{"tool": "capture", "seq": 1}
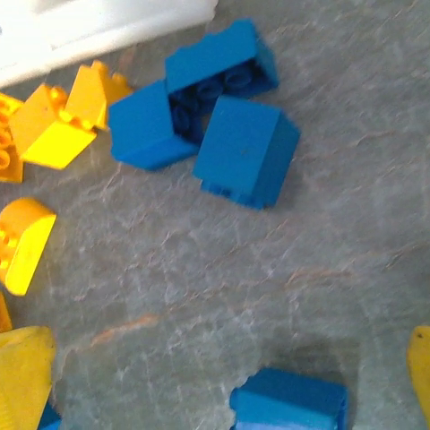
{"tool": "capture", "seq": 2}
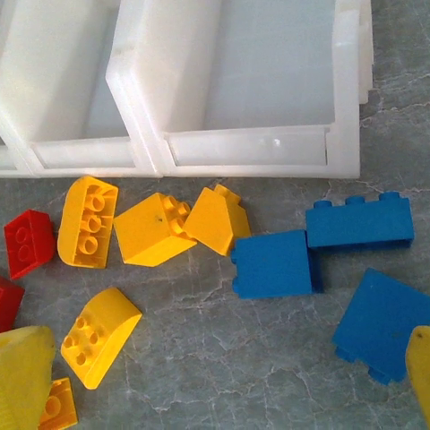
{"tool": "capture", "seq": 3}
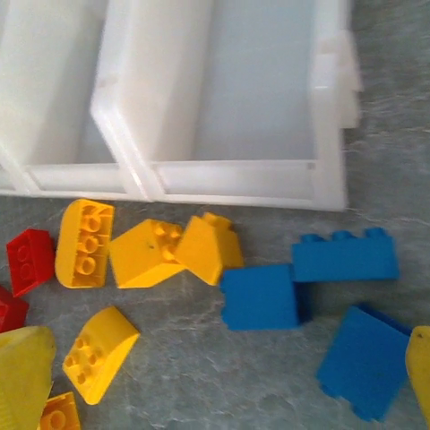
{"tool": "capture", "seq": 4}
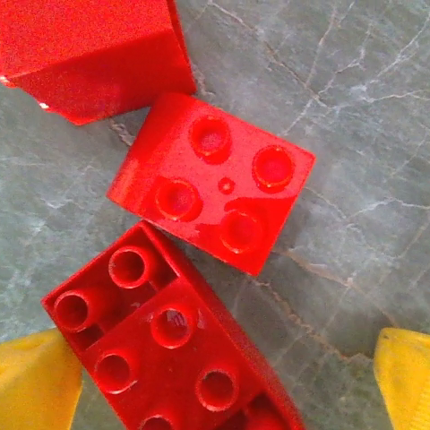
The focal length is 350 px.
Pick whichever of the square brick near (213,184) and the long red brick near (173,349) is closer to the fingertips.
The long red brick.
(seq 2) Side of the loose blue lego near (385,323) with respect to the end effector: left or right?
Right.
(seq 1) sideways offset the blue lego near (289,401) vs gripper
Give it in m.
Right: 0.022 m.
